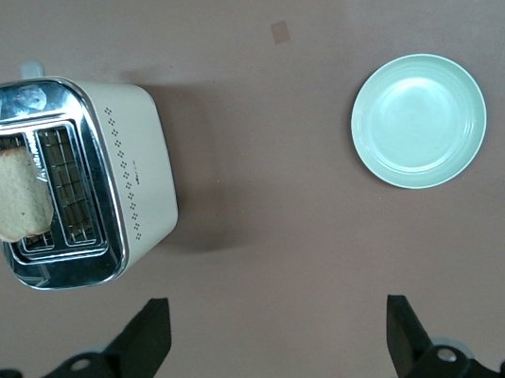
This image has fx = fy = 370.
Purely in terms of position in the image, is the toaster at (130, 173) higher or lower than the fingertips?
The toaster at (130, 173) is higher in the image.
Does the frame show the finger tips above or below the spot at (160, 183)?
The finger tips appear below the spot at (160, 183) in the frame.
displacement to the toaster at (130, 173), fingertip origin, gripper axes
Estimate: 209 mm left, 27 mm up and 297 mm forward.
